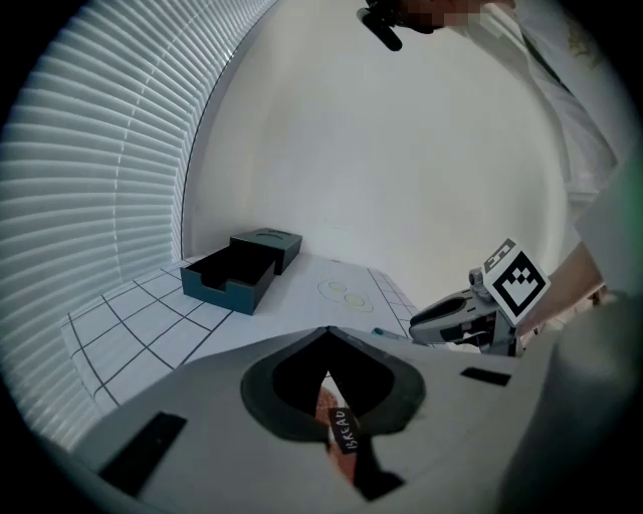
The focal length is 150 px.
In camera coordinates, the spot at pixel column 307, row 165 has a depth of 503mm.
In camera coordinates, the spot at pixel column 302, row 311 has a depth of 249mm.
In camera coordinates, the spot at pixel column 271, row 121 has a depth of 461mm.
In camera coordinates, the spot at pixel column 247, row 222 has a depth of 555mm.
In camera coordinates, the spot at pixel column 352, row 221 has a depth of 546mm.
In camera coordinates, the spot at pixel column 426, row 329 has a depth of 166mm.
